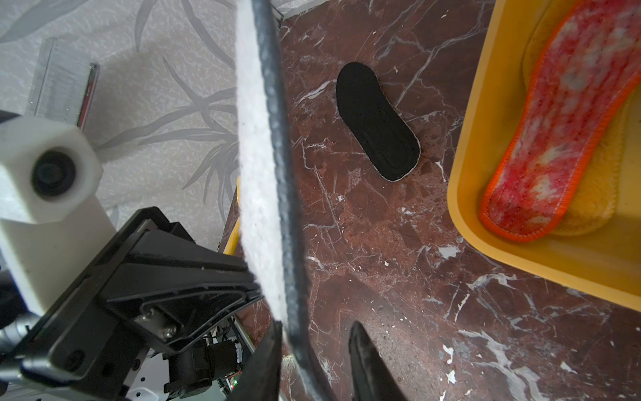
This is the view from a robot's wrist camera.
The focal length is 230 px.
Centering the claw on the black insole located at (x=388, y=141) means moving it 4.2 inches to the right and 0.6 inches up.
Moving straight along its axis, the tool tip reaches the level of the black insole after 10.4 inches.
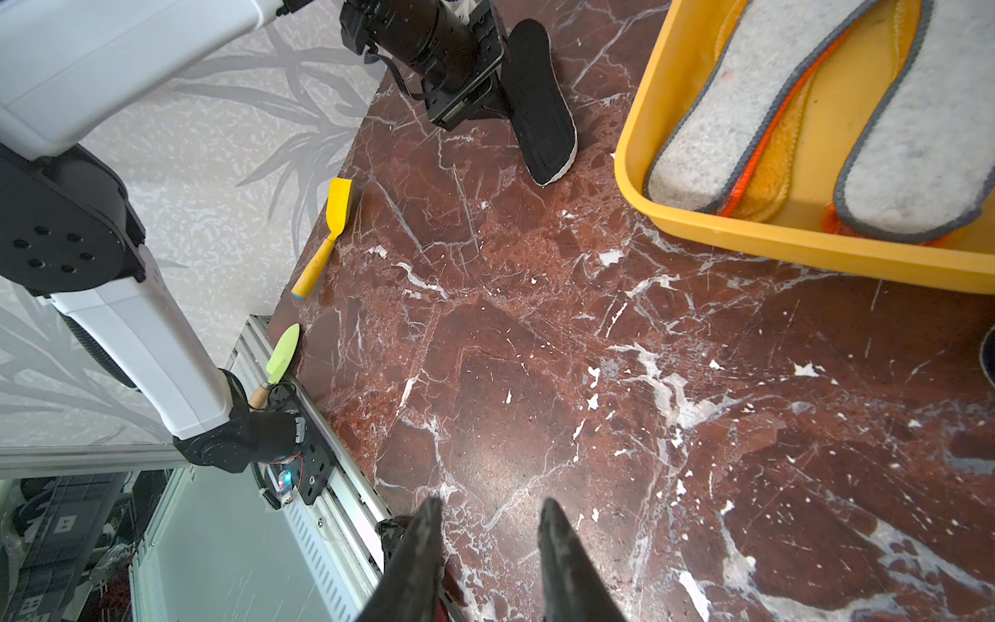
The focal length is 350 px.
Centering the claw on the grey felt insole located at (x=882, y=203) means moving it 9.2 inches to the right and 1.9 inches up.
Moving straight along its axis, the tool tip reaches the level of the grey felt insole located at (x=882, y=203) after 6.0 inches.
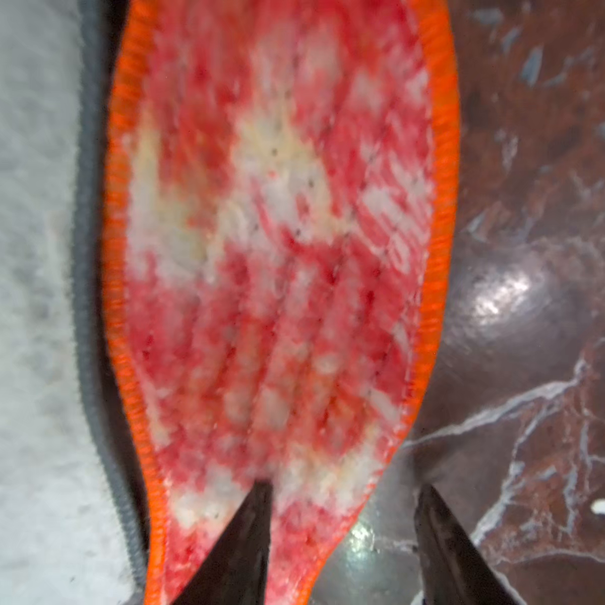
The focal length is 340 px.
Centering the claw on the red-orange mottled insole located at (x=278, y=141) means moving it 0.4 inches to the left and 3.3 inches up.
